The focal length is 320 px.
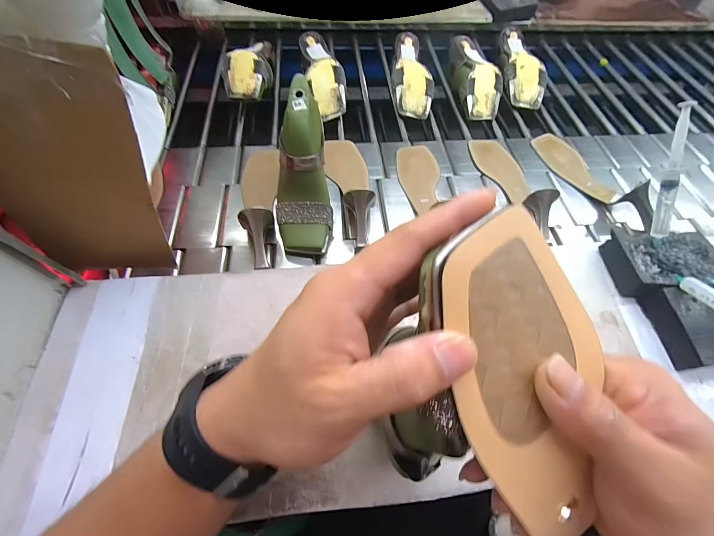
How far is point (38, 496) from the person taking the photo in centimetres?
27.2

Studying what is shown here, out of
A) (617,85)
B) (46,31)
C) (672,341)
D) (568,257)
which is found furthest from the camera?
(617,85)

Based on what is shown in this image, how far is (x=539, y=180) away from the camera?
0.593 meters

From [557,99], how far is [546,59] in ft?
0.626

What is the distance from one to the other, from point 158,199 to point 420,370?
0.527 metres

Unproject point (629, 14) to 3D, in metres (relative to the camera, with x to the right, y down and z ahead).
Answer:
(0.777, -0.724, 0.915)

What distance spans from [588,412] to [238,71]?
707mm

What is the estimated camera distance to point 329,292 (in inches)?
5.35

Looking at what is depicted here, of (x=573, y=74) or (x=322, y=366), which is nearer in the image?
(x=322, y=366)

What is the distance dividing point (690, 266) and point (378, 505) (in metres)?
0.456

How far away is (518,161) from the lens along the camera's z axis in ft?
2.004

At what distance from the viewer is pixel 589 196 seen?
1.862ft

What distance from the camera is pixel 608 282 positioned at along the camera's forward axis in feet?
1.353

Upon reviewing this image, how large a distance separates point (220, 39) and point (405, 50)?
1.456 ft

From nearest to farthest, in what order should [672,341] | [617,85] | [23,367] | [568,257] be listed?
[23,367]
[672,341]
[568,257]
[617,85]

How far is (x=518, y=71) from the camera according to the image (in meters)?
0.678

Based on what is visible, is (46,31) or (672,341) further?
(672,341)

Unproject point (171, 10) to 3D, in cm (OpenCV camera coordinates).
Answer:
(-42.2, -58.6, 73.0)

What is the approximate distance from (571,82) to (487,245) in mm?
910

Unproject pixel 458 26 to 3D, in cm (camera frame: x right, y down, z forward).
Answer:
(26.8, -63.4, 84.1)

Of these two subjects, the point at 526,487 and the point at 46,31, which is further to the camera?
the point at 46,31

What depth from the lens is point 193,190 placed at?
53.0 centimetres

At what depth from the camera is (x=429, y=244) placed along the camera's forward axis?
5.60 inches
